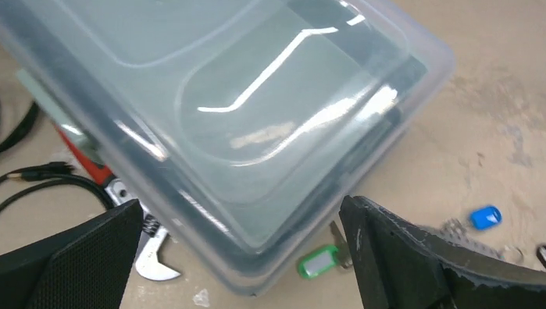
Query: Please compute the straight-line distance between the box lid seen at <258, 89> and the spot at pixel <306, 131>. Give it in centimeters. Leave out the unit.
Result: 3.5
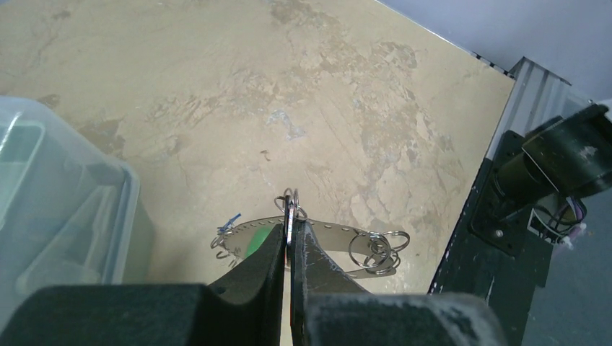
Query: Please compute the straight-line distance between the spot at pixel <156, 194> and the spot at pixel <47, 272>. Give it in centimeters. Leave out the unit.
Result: 19.6
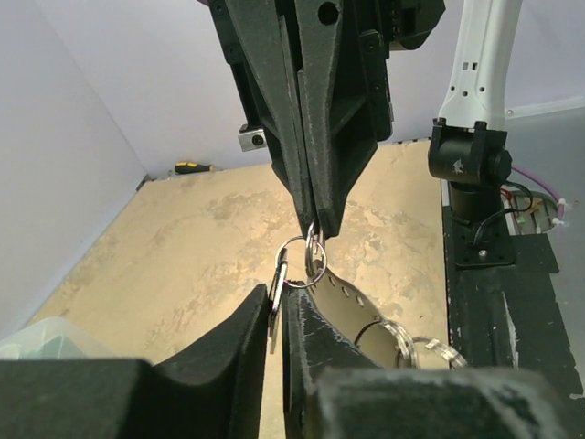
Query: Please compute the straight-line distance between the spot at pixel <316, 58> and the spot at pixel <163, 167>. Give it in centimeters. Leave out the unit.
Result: 97.2
